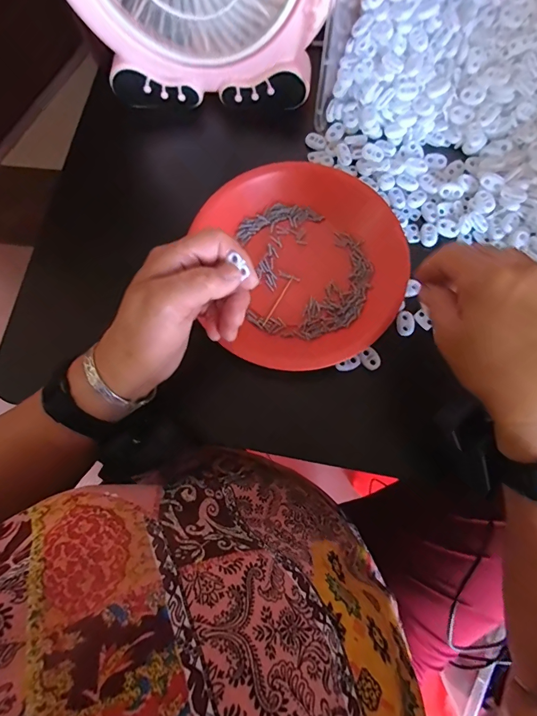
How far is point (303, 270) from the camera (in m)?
0.35
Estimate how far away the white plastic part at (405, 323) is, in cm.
35.1
